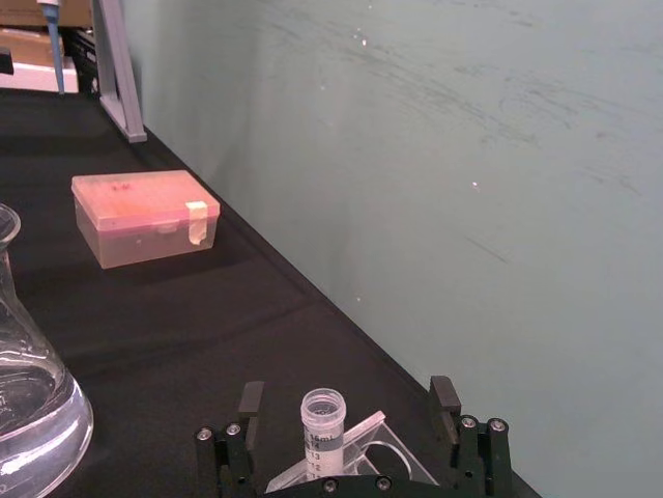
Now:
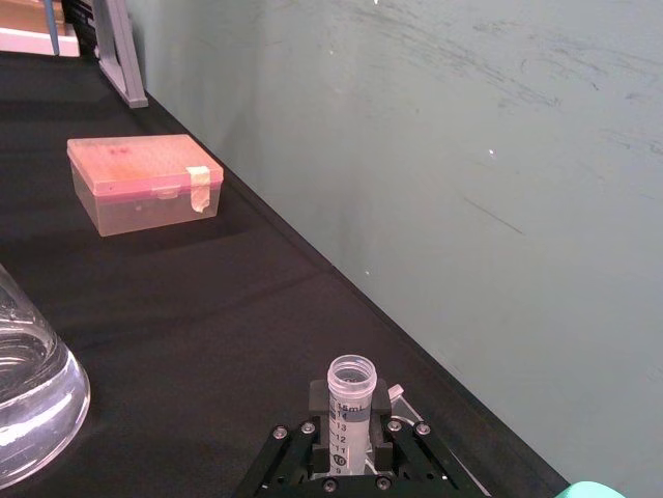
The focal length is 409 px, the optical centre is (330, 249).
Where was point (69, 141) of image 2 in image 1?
[74, 178]
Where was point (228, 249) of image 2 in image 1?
[223, 280]
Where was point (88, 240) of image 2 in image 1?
[91, 272]
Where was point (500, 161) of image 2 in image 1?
[483, 192]
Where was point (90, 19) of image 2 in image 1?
[90, 53]
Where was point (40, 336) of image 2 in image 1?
[50, 368]
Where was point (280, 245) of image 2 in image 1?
[273, 275]
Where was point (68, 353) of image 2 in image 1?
[74, 383]
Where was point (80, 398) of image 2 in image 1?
[84, 426]
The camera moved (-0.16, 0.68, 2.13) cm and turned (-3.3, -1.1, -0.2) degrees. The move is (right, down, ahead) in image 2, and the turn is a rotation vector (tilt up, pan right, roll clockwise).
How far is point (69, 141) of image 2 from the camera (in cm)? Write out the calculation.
Match in image 1: (74, 178)
Lens distortion: small
With the camera's turn undone = (74, 178) rotated by (3.3, 1.1, 0.2) degrees = (82, 154)
Disparity in x = 82 - 69 = 13 px
Pixels from centre = 82 - 330 = -248 px
Depth = (focal length · move right - pixels from centre · move ahead) / disparity = (409 · (-0.16) - (-248) · 2.13) / 13 = (-65.44 - (-528.24)) / 13 = 462.8 / 13 = 35.6 cm
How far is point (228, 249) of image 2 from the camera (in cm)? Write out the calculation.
Match in image 1: (223, 280)
Lens distortion: small
With the camera's turn undone = (223, 280) rotated by (3.3, 1.1, 0.2) degrees = (232, 256)
Disparity in y = 256 - 249 = 7 px, too small to triangulate
Estimated depth ≈ 39.2 cm
